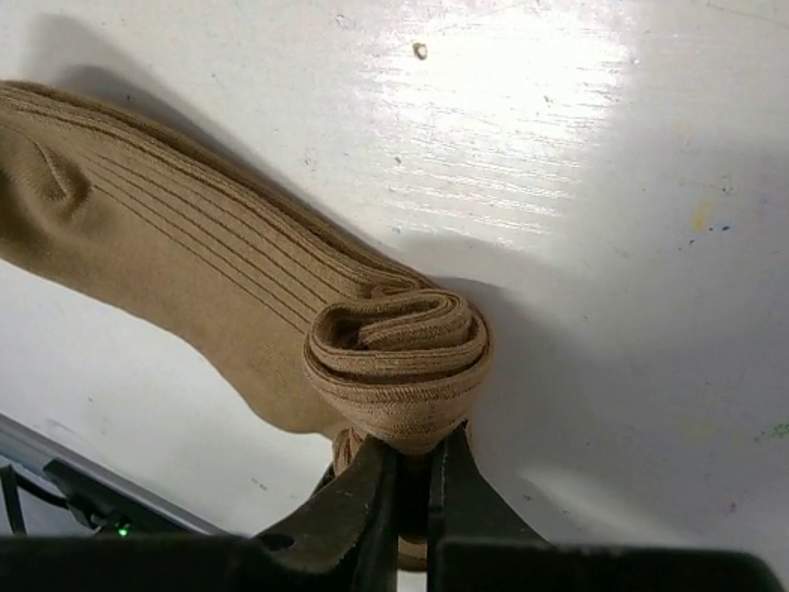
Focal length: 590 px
Compute the distance between the fingertips and the beige sock. 1.3 in
